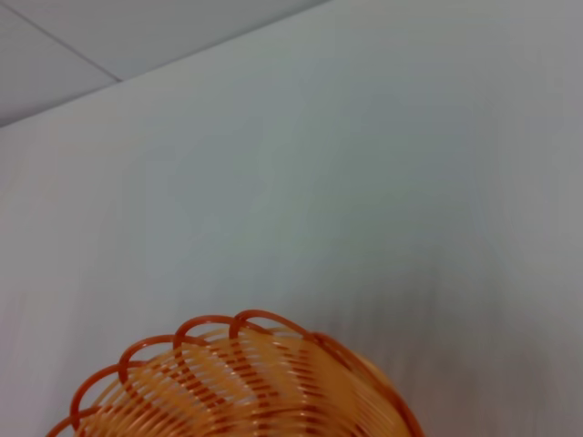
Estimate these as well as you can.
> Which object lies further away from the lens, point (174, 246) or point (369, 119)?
Point (174, 246), it's more distant.
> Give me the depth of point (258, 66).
16.1 in.
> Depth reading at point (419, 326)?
10.3 in or so.
